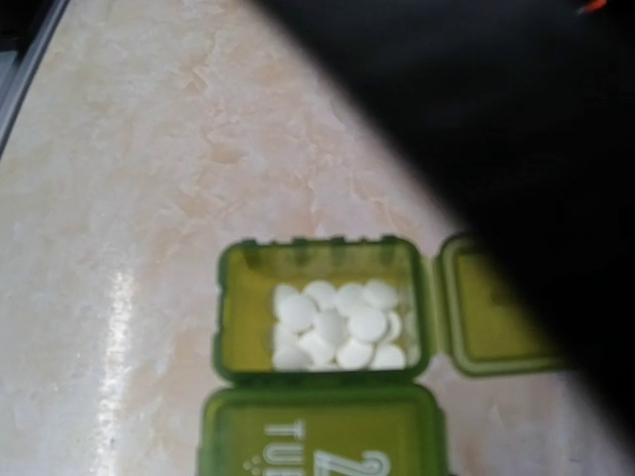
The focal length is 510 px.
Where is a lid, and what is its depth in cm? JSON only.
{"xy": [387, 430], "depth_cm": 7.6}
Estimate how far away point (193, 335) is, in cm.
22.4
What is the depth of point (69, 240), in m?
0.249
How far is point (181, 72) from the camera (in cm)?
31.3
